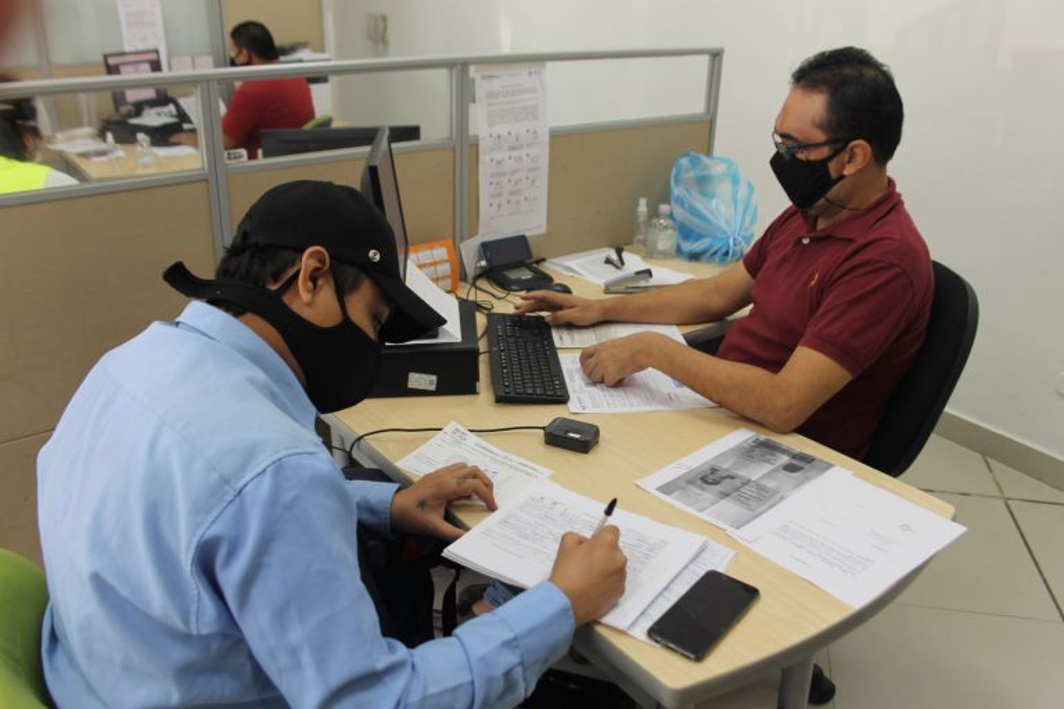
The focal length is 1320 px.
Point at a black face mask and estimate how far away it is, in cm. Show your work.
Pixel: (309, 344)
Opposite edges: (176, 263), (373, 382)
Apparent size = √((373 - 176)² + (382 - 263)²) = 230 px
Physical size ≈ 25.5 cm
Distance = focal length × physical size / apparent size = 1320 × 25.5 / 230 = 146.3 cm
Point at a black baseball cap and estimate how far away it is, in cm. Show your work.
Pixel: (338, 238)
Opposite edges: (252, 205), (444, 319)
Apparent size = √((444 - 252)² + (319 - 205)²) = 223 px
Physical size ≈ 24.5 cm
Distance = focal length × physical size / apparent size = 1320 × 24.5 / 223 = 145.0 cm
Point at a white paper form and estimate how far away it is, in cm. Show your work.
Pixel: (560, 514)
Opposite edges: (455, 542), (690, 558)
Apparent size = √((690 - 455)² + (558 - 542)²) = 236 px
Physical size ≈ 28.8 cm
Distance = focal length × physical size / apparent size = 1320 × 28.8 / 236 = 161.1 cm
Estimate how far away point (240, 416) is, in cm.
129.0
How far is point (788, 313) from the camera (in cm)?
209.5
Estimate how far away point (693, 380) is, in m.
1.980
